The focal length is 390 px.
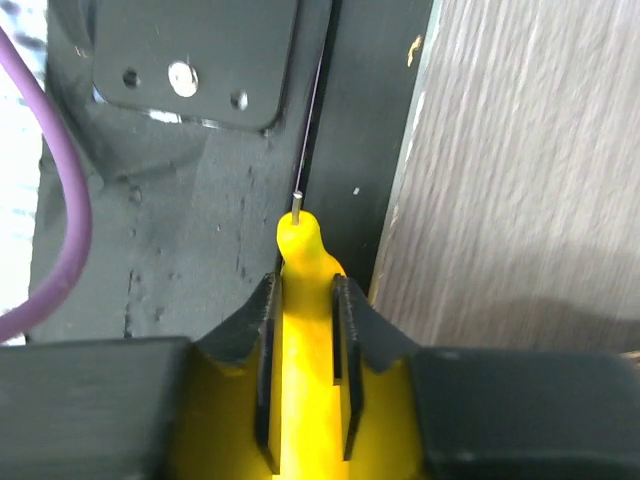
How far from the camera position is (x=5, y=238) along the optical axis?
163 millimetres

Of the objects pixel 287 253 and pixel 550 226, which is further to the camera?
pixel 550 226

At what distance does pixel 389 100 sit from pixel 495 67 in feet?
0.138

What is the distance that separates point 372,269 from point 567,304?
0.085 meters

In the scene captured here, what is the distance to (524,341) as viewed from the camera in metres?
0.170

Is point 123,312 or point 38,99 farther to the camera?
point 123,312

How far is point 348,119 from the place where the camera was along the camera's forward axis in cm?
16.2

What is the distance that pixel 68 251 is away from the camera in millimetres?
129

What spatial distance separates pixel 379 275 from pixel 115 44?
0.136 metres

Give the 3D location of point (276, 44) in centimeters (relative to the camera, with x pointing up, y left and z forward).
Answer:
(7.2, 1.7, 14.4)

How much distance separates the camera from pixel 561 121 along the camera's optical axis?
153mm

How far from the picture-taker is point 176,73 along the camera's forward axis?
146 mm

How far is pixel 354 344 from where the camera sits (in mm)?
83

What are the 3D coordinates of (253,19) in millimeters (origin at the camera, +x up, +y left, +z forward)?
(81, 25, 143)

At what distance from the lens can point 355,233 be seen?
0.559 feet

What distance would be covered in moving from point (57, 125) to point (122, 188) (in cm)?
3.1

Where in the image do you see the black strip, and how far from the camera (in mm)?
(366,150), 163 mm
